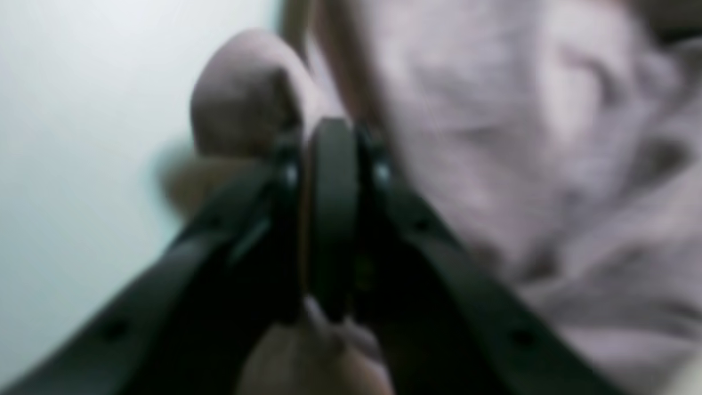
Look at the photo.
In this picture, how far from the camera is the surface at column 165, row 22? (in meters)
0.141 meters
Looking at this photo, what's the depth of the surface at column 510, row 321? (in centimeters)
6.8 centimeters
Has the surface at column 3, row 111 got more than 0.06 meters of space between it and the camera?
yes
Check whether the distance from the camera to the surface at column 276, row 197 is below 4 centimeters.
no
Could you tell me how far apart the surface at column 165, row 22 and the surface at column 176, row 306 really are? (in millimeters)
106 millimeters
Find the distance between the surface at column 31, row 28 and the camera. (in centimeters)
12.3 centimeters
